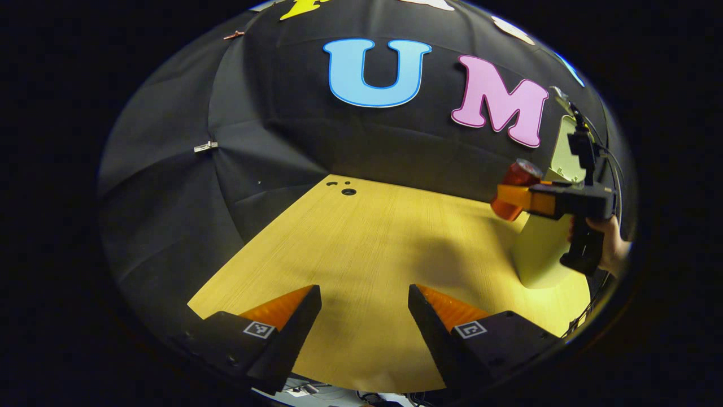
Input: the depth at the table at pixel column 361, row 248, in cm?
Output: about 41 centimetres
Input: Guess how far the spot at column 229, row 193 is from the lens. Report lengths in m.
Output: about 0.56 metres
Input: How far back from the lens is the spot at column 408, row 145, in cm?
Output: about 57 centimetres
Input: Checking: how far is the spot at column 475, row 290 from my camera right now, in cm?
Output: about 30 centimetres
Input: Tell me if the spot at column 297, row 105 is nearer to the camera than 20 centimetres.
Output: no
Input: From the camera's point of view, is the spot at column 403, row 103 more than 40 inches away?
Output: no
